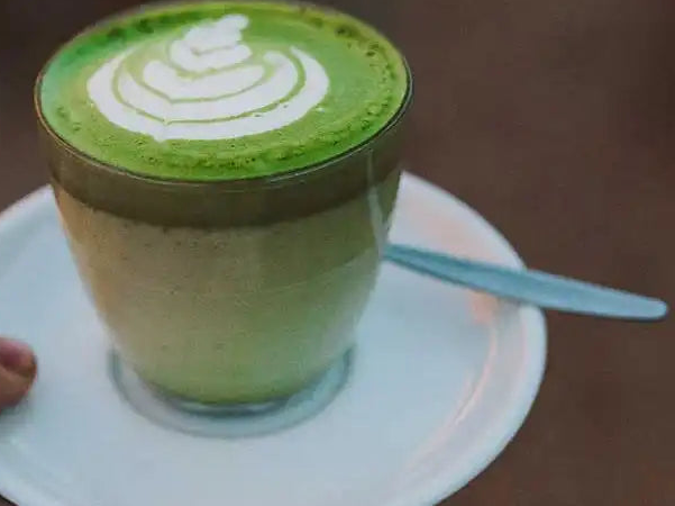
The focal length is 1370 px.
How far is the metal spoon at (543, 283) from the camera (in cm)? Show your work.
Opposite edges: (383, 253), (662, 319)
True size across the view ≈ 7.0 cm
Size in the image = √((662 − 383)² + (319 − 253)²) = 287 px
Distance from the camera = focal length × true size ÷ size in the image = 1370 × 7.0 ÷ 287 = 33.4 cm
